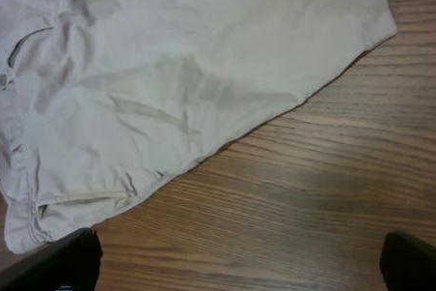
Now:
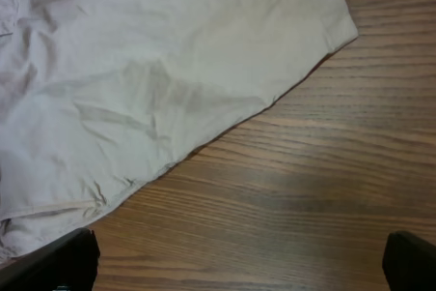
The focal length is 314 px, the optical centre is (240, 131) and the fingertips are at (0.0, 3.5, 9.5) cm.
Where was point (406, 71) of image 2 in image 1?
out of view
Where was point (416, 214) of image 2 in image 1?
out of view
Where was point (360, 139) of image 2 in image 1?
[395, 140]
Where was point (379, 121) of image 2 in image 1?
[417, 121]
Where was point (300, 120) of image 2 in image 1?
[333, 118]
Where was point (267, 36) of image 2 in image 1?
[302, 32]
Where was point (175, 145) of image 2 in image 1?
[205, 140]
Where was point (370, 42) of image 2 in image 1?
[410, 39]
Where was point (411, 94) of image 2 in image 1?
out of view
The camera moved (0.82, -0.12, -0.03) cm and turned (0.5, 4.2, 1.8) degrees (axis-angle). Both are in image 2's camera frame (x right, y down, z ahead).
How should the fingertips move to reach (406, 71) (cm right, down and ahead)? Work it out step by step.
Match in image 1: out of view, so can't triangulate
Estimated depth ≈ 28.7 cm
Right of the camera = (x - centre x) · depth / focal length = (406 - 240) · 28.7 / 314 = 15.2 cm
Down from the camera = (y - centre y) · depth / focal length = (71 - 131) · 28.7 / 314 = -5.5 cm
From the fingertips = (right, down, depth) - fingertips = (15.2, -5.5, 28.7) - (0.0, 3.5, 9.5) = (15.2, -9.0, 19.2) cm
Between the fingers? no
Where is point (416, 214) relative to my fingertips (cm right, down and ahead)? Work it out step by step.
Match in image 1: out of view, so can't triangulate
Estimated depth ≈ 28.3 cm
Right of the camera = (x - centre x) · depth / focal length = (416 - 240) · 28.3 / 314 = 15.9 cm
Down from the camera = (y - centre y) · depth / focal length = (214 - 131) · 28.3 / 314 = 7.5 cm
From the fingertips = (right, down, depth) - fingertips = (15.9, 7.5, 28.3) - (0.0, 3.5, 9.5) = (15.9, 4.0, 18.8) cm
Between the fingers? no
